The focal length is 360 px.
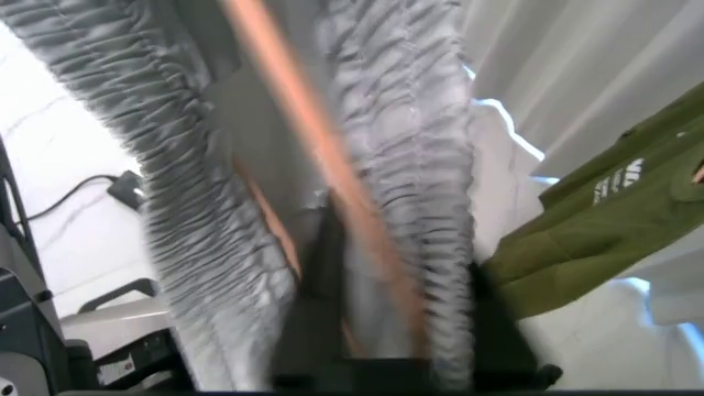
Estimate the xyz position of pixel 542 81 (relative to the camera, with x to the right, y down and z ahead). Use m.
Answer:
(0.655, -0.397, 1.200)

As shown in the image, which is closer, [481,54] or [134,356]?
[134,356]

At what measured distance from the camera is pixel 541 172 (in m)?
1.268

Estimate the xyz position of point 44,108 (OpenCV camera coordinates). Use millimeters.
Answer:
(-1079, -317, 1229)

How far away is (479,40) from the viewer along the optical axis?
53.42 inches

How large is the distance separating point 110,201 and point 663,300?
178.3cm

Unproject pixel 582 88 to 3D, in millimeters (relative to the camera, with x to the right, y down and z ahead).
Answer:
(715, -339, 1084)

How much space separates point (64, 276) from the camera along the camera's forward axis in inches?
39.58

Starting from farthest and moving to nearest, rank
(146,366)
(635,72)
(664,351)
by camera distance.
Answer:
(664,351), (635,72), (146,366)

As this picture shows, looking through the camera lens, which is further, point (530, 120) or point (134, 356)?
point (530, 120)

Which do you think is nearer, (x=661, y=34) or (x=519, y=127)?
(x=661, y=34)

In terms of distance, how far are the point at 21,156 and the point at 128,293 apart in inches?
29.67

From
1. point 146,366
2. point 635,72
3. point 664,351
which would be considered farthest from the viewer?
point 664,351

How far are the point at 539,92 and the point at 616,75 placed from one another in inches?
10.17

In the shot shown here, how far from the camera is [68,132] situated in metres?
1.201

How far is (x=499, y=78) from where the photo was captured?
4.366ft

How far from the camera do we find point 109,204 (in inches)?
43.79

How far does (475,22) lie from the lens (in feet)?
4.391

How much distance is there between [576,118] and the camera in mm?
1147

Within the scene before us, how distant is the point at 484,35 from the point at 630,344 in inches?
45.62

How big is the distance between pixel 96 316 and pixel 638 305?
1.551 metres

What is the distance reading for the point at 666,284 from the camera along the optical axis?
42.70 inches

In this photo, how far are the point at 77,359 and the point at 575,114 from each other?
1356 mm
